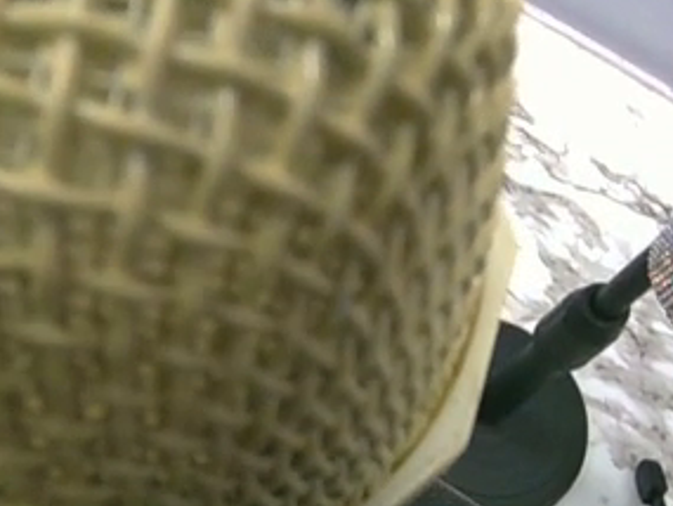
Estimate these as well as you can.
<question>ok so the spot at pixel (x=546, y=249) and the spot at pixel (x=256, y=152), which one is further away from the camera in this shot</question>
<answer>The spot at pixel (x=546, y=249)</answer>
<question>Would you say the spot at pixel (x=520, y=412) is behind the spot at pixel (x=367, y=471), depth-wise, from the camera's view?</question>
<answer>Yep</answer>
<question>Guess how far the spot at pixel (x=353, y=301) is from the lens. Report lengths in cm.</question>
<answer>6.1 cm</answer>
<question>From the spot at pixel (x=353, y=301), how far is the spot at pixel (x=546, y=249)? Report lengths in cm.</question>
<answer>50.0 cm</answer>
<question>How far from the camera would you say the spot at pixel (x=523, y=232) is? Report lengths in cm.</question>
<answer>55.0 cm</answer>
<question>From where this photo was taken, how far away is the spot at pixel (x=584, y=138)? Report lengths in cm.</question>
<answer>58.9 cm</answer>
